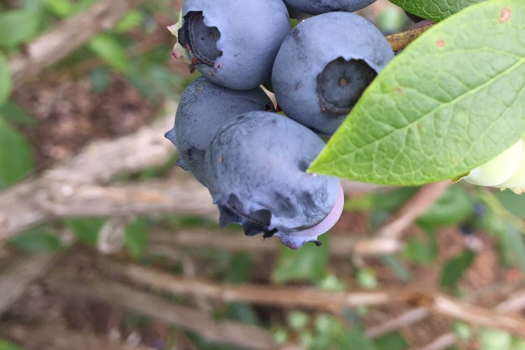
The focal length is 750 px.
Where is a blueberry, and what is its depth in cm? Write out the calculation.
Position in the image: (271, 180)
Endpoints: (219, 129), (323, 231)
Size in pixels = √((323 - 219)² + (231 - 129)²) = 146 px
Real size ≈ 1.7 cm
Depth = focal length × real size / size in pixels = 750 × 1.7 / 146 = 8.7 cm
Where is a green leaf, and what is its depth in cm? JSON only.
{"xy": [465, 91], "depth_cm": 8.1}
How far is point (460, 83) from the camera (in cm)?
8.1
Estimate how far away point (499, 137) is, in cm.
8.0
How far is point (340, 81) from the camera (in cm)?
8.7
